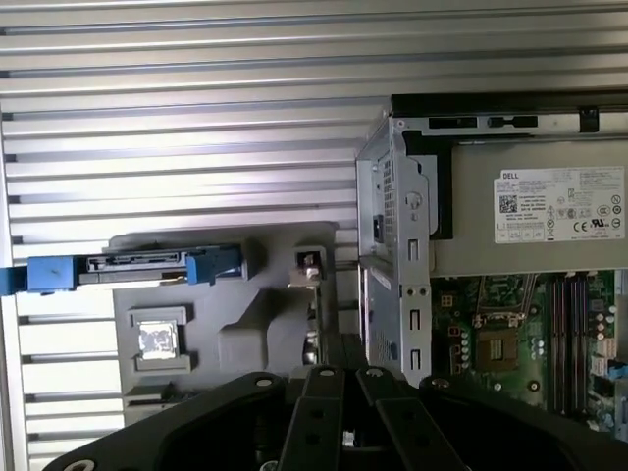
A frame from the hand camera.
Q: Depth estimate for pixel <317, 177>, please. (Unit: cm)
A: approximately 37.6 cm
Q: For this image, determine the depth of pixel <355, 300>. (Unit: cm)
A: approximately 38.2 cm
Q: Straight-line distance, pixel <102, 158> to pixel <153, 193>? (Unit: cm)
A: approximately 6.0 cm
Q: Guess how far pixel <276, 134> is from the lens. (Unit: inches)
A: approximately 14.7 in
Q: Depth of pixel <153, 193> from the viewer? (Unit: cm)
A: approximately 37.5 cm
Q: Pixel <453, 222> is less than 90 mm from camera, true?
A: no
